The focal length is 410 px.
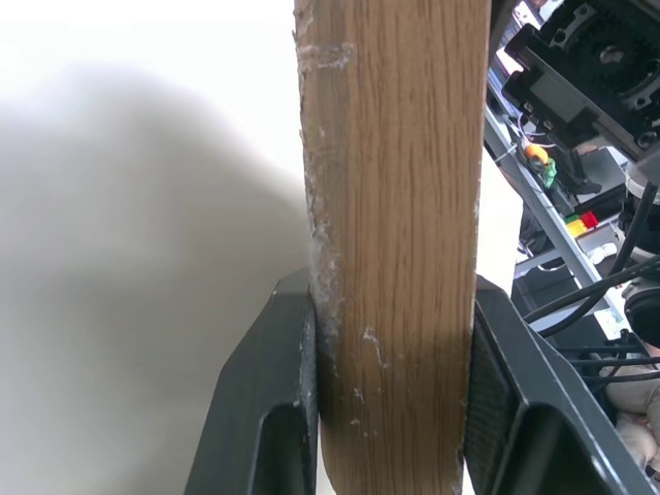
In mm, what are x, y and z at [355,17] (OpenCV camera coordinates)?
(4, -33, 58)

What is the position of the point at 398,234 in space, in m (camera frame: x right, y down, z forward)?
(0.010, -0.002, 0.061)

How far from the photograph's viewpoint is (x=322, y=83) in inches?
2.37

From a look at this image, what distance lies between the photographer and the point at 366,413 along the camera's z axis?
2.65 inches

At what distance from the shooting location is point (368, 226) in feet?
0.201

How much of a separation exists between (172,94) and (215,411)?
0.434 ft

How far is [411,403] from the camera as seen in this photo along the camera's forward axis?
0.067 m

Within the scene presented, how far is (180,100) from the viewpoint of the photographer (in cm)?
15.4

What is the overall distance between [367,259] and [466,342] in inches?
0.84

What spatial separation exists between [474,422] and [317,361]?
2.8 centimetres

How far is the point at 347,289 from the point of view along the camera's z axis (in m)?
0.063

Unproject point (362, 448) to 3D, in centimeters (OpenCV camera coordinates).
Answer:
(0.6, 3.4, 7.0)

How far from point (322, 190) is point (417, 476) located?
2.07 inches

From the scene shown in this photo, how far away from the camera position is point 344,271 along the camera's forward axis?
0.207 feet

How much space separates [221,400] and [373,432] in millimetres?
27

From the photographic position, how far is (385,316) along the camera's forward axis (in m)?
0.063

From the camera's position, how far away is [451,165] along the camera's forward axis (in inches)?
2.38

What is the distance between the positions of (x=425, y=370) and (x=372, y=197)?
0.096 ft
